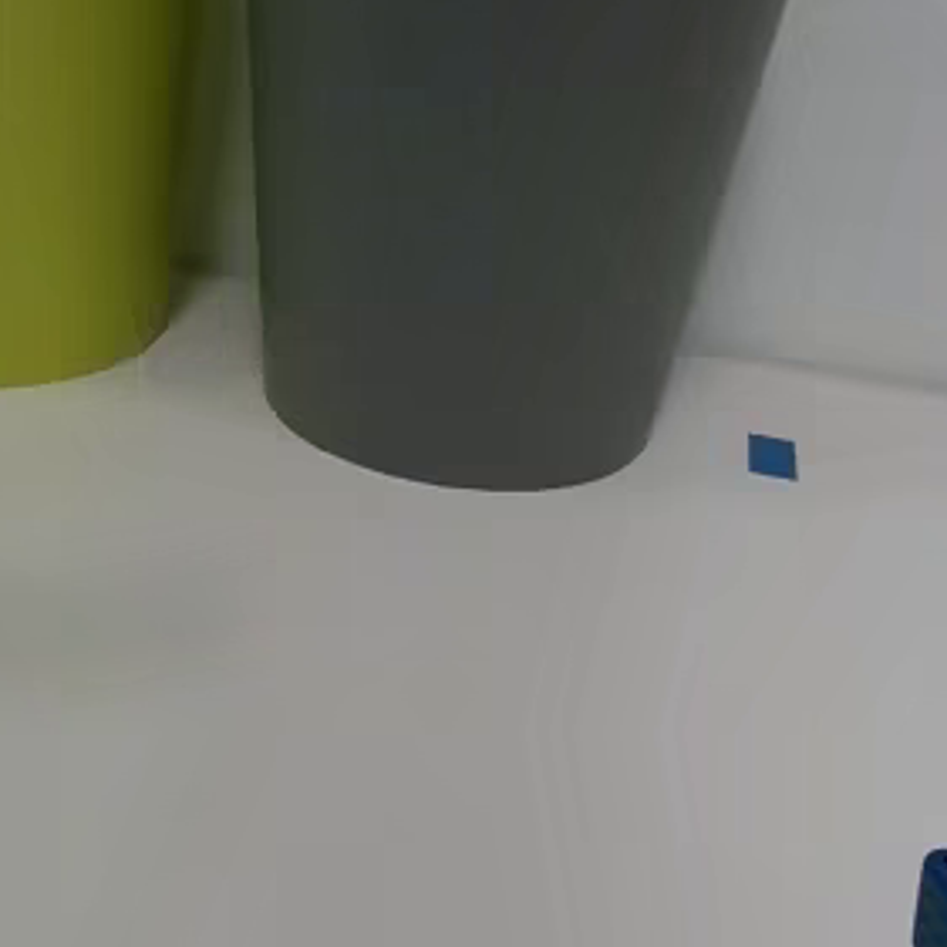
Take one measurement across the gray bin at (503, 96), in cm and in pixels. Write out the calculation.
Real size ≈ 16.2 cm
Edge pixels: (255, 94), (733, 153)
Size in the image = √((733 − 255)² + (153 − 94)²) = 482 px
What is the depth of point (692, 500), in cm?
48.9
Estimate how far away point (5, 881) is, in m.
0.286
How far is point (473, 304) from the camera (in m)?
0.435
